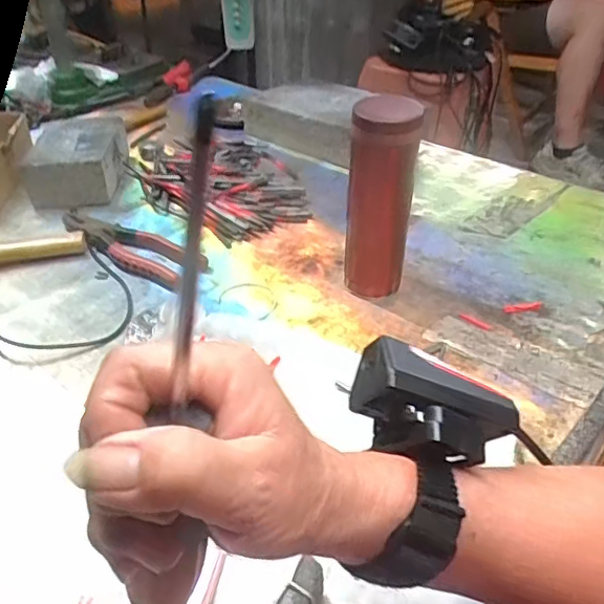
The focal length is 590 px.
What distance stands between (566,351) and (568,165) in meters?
1.768

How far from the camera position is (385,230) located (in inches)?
22.34

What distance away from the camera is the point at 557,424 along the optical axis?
46.9 centimetres

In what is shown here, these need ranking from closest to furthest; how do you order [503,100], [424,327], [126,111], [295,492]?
1. [295,492]
2. [424,327]
3. [126,111]
4. [503,100]

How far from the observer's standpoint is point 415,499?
22.4 centimetres

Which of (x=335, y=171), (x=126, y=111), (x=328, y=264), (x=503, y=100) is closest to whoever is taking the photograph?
(x=328, y=264)

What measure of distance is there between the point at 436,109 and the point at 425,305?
1052 millimetres

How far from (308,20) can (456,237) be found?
135.9 centimetres

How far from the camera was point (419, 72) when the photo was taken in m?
1.558

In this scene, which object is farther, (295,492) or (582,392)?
(582,392)

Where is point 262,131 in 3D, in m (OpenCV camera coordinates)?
(-0.062, -0.270, 0.935)

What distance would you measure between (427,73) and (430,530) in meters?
1.518

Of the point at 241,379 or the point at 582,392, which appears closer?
the point at 241,379

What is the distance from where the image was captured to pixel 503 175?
2.725 ft

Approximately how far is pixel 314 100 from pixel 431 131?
0.690m

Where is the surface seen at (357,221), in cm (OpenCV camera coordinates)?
(5.3, -7.7, 56.5)

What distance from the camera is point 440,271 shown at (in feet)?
2.117

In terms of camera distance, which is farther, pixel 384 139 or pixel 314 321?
pixel 314 321

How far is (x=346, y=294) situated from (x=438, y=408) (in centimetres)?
37.5

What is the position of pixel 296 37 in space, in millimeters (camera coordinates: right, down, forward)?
(-18, -845, 1881)

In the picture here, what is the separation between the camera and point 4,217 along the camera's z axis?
740 millimetres

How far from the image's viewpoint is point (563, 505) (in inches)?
9.81

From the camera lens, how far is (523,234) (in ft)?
2.300
